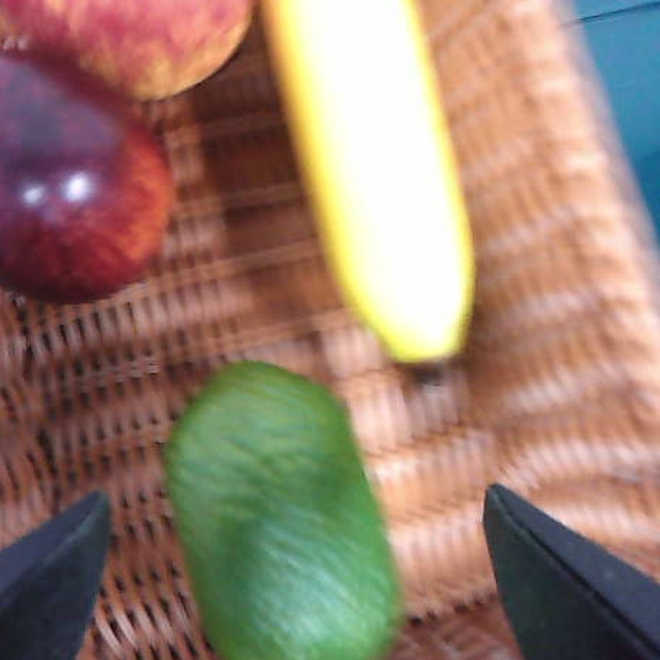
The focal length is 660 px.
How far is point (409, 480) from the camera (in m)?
0.20
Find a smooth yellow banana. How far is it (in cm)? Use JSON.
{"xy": [377, 173], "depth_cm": 17.4}
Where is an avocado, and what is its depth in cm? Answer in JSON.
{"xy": [282, 534], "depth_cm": 14.5}
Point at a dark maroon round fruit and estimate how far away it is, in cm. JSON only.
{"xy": [34, 173], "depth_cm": 15.1}
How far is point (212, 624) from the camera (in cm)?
15.3
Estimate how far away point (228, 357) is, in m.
0.21
